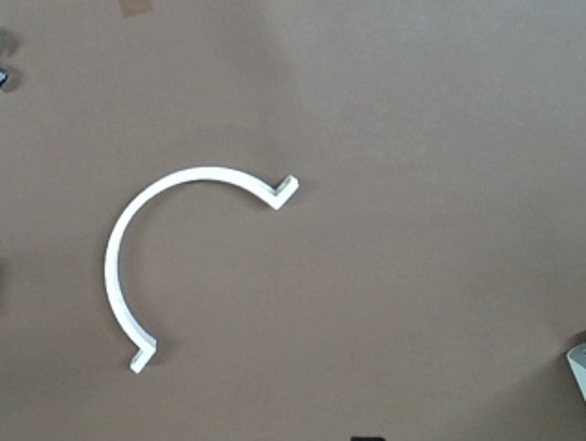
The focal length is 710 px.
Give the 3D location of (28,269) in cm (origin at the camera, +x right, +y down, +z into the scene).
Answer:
(-21.5, 4.0, 55.8)

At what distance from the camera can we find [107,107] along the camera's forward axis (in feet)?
1.79

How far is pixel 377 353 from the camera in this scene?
1.991 feet

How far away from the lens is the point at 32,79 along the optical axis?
1.755ft

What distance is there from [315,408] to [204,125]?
9.89 inches

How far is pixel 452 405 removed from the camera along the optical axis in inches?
24.49

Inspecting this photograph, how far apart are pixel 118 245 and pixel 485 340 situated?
310 mm

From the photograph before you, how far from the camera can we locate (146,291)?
1.883ft

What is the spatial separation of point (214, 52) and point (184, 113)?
0.05m

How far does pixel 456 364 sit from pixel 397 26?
279 mm

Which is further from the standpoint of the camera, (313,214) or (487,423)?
(487,423)

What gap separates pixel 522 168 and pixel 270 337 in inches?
9.57

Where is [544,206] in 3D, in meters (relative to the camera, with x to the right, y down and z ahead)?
(0.199, -0.012, 0.605)

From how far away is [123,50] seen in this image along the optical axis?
1.777 feet

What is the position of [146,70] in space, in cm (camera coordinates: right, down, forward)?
(-11.5, -11.8, 54.6)

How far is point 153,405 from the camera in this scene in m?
0.59

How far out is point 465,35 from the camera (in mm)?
576

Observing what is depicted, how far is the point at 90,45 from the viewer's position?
537mm

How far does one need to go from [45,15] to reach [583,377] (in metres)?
0.52

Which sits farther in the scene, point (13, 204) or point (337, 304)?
point (337, 304)
